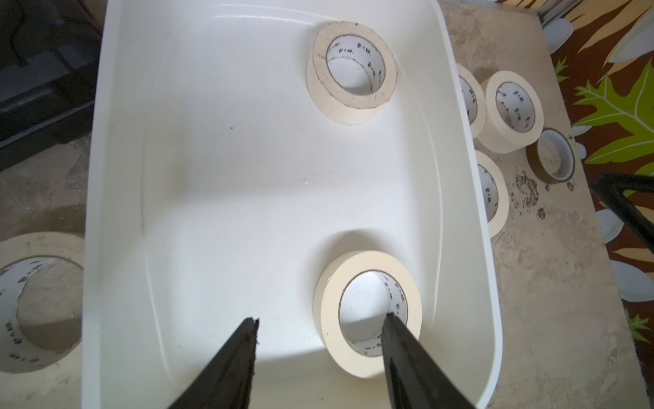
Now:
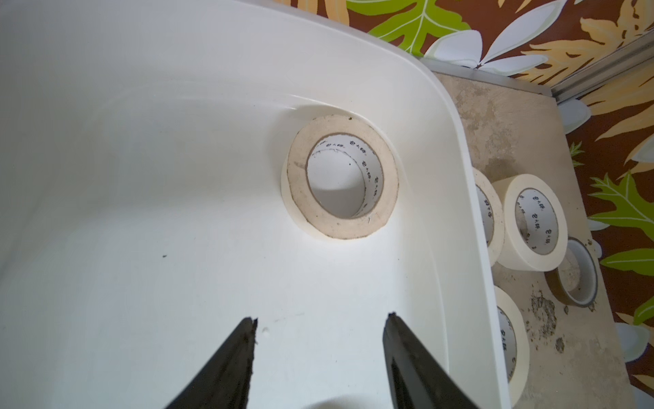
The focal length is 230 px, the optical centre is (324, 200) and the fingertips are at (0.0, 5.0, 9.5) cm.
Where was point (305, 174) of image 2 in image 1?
[326, 63]
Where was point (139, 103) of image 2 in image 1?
[201, 21]
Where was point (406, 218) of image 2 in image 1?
[404, 103]
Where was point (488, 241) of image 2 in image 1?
[472, 118]
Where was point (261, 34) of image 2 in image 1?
out of view
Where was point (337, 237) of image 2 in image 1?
[352, 107]
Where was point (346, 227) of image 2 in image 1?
[358, 101]
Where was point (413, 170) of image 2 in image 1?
[408, 64]
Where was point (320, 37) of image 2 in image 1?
out of view
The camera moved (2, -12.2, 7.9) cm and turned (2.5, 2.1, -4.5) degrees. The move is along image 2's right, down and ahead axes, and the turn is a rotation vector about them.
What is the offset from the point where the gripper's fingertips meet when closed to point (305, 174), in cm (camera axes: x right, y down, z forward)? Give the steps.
Same point in image 1: (326, 63)
Lens distortion: small, but non-square pixels can throw off triangulation
Depth: about 20.6 cm
Right of the camera = (x - centre x) * depth / focal length = (305 - 324) * 20.6 / 230 = -1.7 cm
Down from the camera = (y - centre y) * depth / focal length = (174 - 200) * 20.6 / 230 = -2.3 cm
From the fingertips = (right, down, depth) - fingertips = (-1.7, -2.3, 20.6) - (0.0, 5.0, 9.5) = (-1.7, -7.3, 11.1) cm
Would the fingertips close on that exact spot? no
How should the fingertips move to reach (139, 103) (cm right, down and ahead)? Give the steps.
Same point in image 1: (201, 21)
Lens distortion: small, but non-square pixels can throw off triangulation
Depth: about 20.1 cm
Right of the camera: about -16.3 cm
Down from the camera: about -8.0 cm
From the fingertips = (right, down, depth) - fingertips = (-16.3, -8.0, 20.1) - (0.0, 5.0, 9.5) = (-16.3, -13.0, 10.6) cm
Would the fingertips close on that exact spot? no
